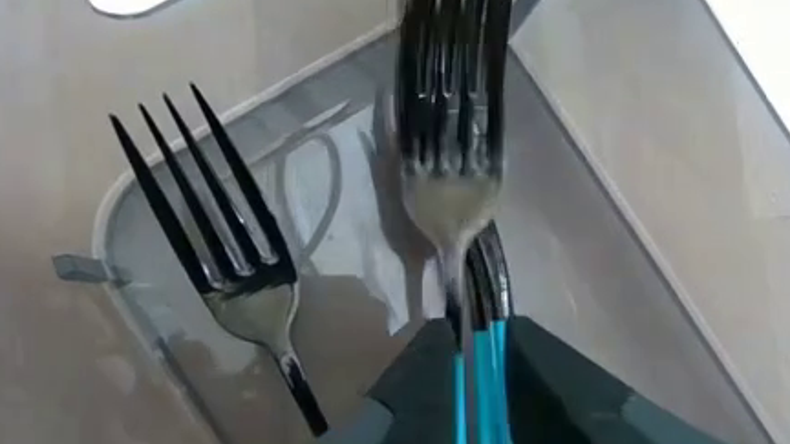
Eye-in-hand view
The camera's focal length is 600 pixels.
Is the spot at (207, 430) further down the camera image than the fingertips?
Yes.
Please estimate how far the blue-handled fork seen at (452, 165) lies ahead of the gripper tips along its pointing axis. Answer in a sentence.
In the gripper's forward direction, the gap from the tips to the blue-handled fork seen at (452, 165) measures 2.0 cm.
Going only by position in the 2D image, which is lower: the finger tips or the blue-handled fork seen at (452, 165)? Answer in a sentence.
The finger tips are lower in the 2D image.
